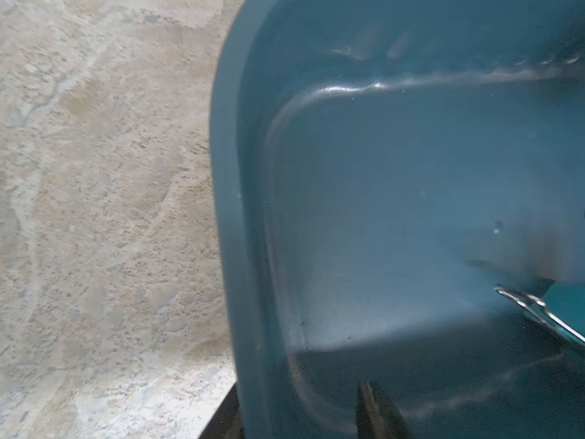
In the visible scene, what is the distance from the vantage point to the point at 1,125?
0.115m

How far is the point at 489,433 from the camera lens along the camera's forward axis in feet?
0.395

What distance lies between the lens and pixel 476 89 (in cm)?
13.0

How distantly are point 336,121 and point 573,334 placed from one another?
12.6 cm

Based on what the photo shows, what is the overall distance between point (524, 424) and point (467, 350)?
29 millimetres

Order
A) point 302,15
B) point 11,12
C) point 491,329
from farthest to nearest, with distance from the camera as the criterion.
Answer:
1. point 491,329
2. point 11,12
3. point 302,15

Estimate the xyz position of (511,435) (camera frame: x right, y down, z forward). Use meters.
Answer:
(0.079, 0.072, 0.119)

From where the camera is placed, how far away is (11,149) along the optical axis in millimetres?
116

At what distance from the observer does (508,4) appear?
0.366 feet

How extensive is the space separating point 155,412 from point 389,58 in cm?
14.6

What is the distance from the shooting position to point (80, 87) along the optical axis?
0.385 ft

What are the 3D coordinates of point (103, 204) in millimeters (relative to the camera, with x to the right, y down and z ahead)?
(-65, -5, 121)

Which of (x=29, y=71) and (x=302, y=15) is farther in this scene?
(x=29, y=71)

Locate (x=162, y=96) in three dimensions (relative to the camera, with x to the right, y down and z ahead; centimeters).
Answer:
(-4.7, -4.2, 12.1)

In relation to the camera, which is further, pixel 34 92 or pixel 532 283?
pixel 532 283

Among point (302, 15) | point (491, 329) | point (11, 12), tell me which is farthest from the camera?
point (491, 329)

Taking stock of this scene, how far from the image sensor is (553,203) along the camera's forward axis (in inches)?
5.46

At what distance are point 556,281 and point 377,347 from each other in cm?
8.8

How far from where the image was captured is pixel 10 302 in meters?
0.119

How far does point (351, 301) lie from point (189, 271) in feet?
0.198

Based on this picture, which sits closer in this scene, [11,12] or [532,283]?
[11,12]

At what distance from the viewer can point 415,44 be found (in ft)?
0.367

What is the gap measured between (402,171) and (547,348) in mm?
96
